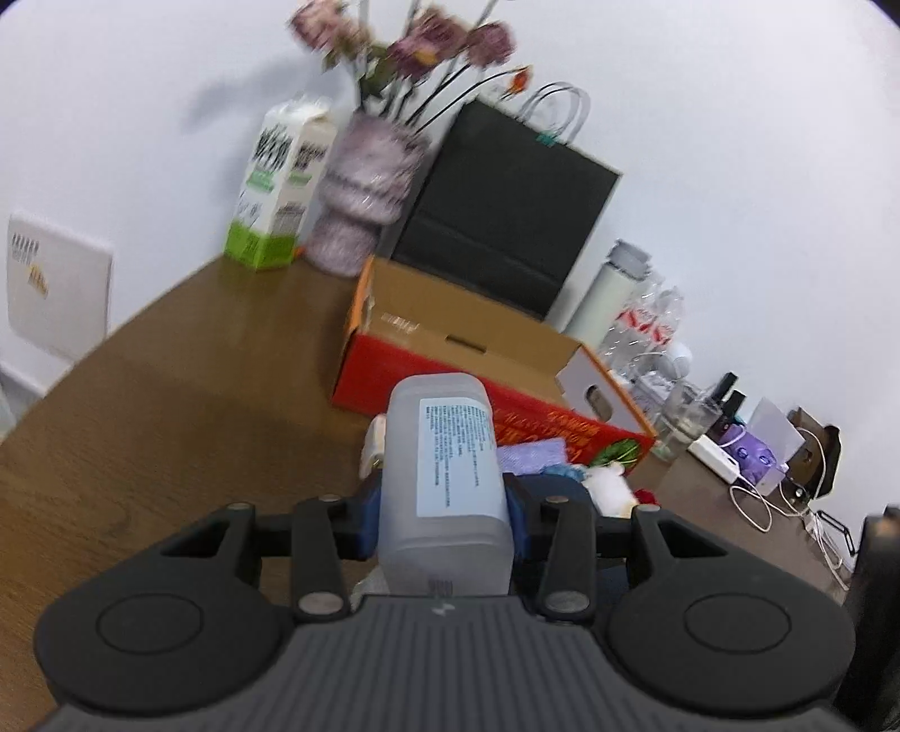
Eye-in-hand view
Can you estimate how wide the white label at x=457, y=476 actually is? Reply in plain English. To grasp the white label at x=457, y=476, the gripper must open about 25 millimeters.
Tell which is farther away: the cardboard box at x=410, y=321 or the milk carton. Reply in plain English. Between the cardboard box at x=410, y=321 and the milk carton, the greater distance from the camera belongs to the cardboard box.
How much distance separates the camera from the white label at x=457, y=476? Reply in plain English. The white label at x=457, y=476 has a depth from the camera of 123 millimeters.
